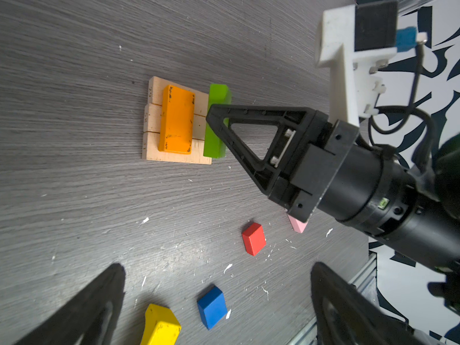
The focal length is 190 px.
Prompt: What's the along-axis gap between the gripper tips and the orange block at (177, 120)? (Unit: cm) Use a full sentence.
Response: Along where the gripper points, the separation between its tips and the orange block at (177, 120) is 12.0 centimeters.

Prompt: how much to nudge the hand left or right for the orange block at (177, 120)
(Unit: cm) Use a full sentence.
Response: The horizontal offset in the image from the tool tip to the orange block at (177, 120) is 3.2 centimeters to the left.

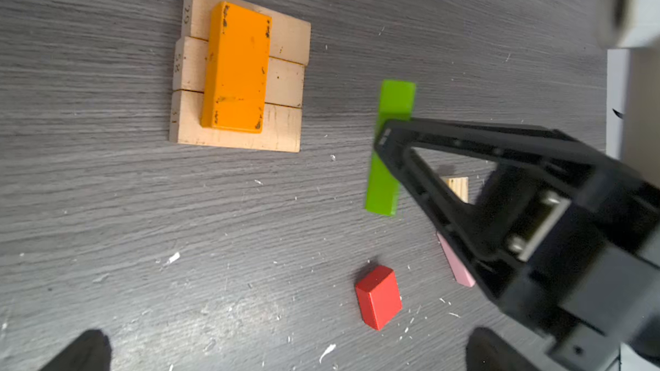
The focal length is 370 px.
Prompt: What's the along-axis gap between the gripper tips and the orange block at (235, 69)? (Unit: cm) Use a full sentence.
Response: Along where the gripper points, the separation between its tips and the orange block at (235, 69) is 11.8 centimeters.

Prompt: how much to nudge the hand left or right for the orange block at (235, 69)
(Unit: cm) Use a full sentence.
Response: The horizontal offset in the image from the tool tip to the orange block at (235, 69) is 2.0 centimeters to the left.

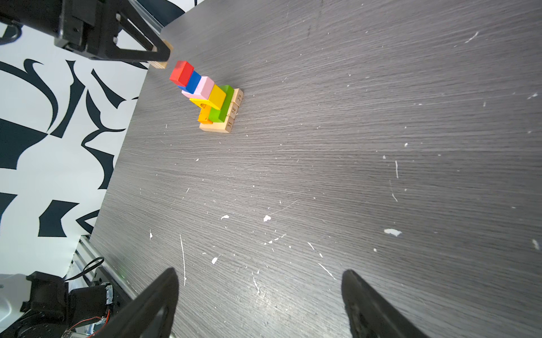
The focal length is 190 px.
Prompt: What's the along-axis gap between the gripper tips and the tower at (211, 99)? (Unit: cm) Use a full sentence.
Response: Along where the gripper points, the separation between its tips and the tower at (211, 99) is 25.9 centimeters.

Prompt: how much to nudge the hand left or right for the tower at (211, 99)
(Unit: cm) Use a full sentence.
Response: The horizontal offset in the image from the tool tip to the tower at (211, 99) is 7.5 centimeters to the left.

